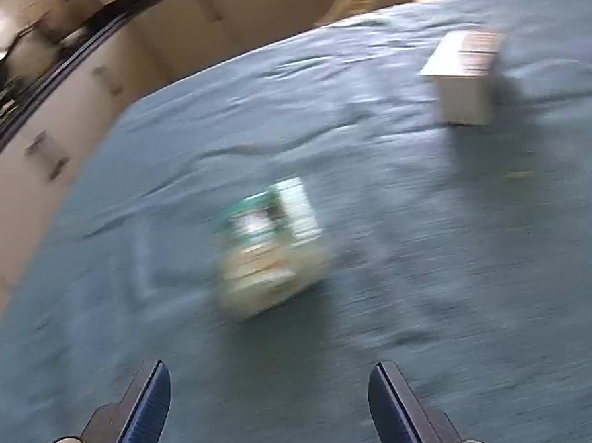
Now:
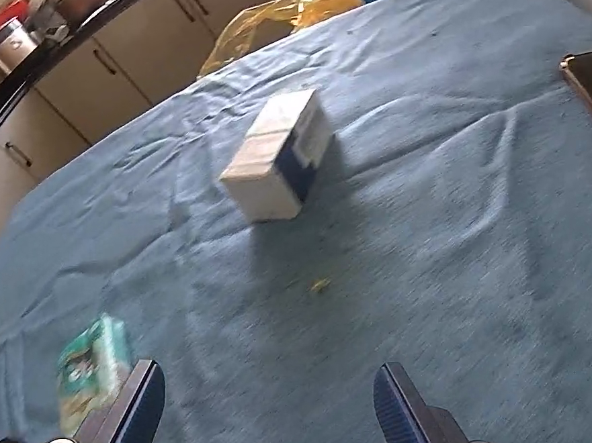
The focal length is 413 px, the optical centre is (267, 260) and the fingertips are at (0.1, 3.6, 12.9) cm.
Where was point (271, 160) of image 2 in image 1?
[478, 68]
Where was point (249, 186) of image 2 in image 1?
[459, 86]
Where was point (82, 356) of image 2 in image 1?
[262, 211]
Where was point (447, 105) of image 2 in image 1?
out of view
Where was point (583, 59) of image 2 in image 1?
out of view
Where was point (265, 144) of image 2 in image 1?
[468, 57]
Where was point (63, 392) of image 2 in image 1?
[231, 244]
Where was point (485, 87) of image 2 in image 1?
out of view
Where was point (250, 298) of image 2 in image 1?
[451, 178]
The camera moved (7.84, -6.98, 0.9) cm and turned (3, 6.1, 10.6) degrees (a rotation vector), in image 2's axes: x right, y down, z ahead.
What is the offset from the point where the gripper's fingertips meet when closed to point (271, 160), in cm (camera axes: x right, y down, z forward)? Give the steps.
Same point in image 1: (478, 68)
Lens distortion: too large to triangulate
Depth by eye ~ 21.2 cm
Right of the camera ~ 0.2 cm
Down from the camera ~ -5.3 cm
Offset = (right, down, depth) - fingertips = (0.2, -5.3, 21.2) - (0.1, 3.6, 12.9) = (0.1, -8.9, 8.3) cm
Would the fingertips close on that exact spot? no
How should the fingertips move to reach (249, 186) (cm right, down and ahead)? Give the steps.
Same point in image 1: (459, 86)
Lens distortion: too large to triangulate
Depth by eye ~ 22.1 cm
Right of the camera = (x - centre x) * depth / focal length = (249 - 267) * 22.1 / 413 = -1.0 cm
Down from the camera = (y - centre y) * depth / focal length = (186 - 260) * 22.1 / 413 = -4.0 cm
Offset = (right, down, depth) - fingertips = (-1.0, -4.0, 22.1) - (0.1, 3.6, 12.9) = (-1.1, -7.6, 9.2) cm
Would the fingertips close on that exact spot? no
